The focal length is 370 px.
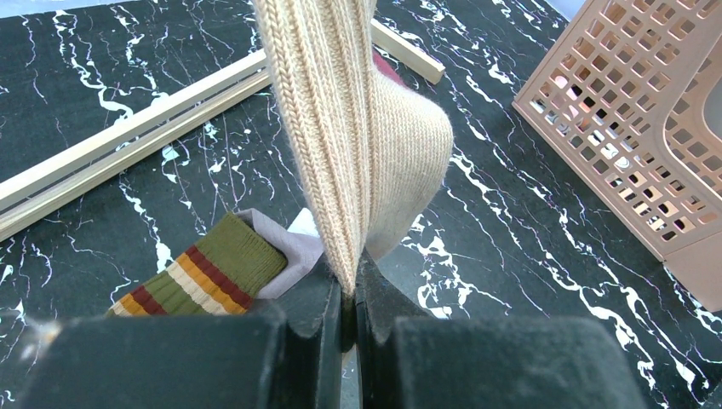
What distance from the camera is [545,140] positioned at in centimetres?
47.0

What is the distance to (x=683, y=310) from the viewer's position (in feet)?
1.235

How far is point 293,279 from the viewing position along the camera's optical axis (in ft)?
1.034

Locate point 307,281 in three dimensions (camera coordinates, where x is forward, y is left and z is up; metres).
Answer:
(0.101, 0.013, -0.020)

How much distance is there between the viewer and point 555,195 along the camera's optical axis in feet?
1.397

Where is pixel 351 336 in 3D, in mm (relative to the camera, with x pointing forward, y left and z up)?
(108, 1, -38)

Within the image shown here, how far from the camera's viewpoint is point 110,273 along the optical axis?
0.969 ft

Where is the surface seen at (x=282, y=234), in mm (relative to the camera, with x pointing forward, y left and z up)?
(309, 60, -22)

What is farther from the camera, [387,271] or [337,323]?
[387,271]

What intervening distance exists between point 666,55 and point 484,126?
0.182m

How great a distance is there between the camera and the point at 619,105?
1.249 ft

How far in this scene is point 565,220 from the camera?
1.344 ft

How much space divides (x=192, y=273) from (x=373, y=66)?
0.795 ft

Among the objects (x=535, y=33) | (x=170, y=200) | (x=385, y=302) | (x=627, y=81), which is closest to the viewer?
(x=385, y=302)

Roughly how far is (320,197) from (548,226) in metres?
0.381

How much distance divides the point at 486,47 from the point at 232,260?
19.10 inches

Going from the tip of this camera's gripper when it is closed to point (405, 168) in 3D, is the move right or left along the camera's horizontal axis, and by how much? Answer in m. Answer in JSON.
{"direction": "right", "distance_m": 0.019}

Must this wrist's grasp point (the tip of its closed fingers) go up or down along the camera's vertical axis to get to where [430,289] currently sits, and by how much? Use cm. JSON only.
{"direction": "down", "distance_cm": 5.7}

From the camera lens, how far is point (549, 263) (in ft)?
1.235

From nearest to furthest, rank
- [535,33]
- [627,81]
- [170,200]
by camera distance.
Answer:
[170,200], [627,81], [535,33]

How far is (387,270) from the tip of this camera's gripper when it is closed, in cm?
19.9

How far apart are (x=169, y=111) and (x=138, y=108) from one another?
3.03 inches

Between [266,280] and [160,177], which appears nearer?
[266,280]

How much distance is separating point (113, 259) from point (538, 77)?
1.621ft

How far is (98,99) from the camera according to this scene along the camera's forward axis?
0.379m

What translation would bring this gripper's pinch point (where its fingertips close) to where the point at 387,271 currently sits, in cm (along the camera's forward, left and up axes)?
(19.1, -3.3, -4.1)
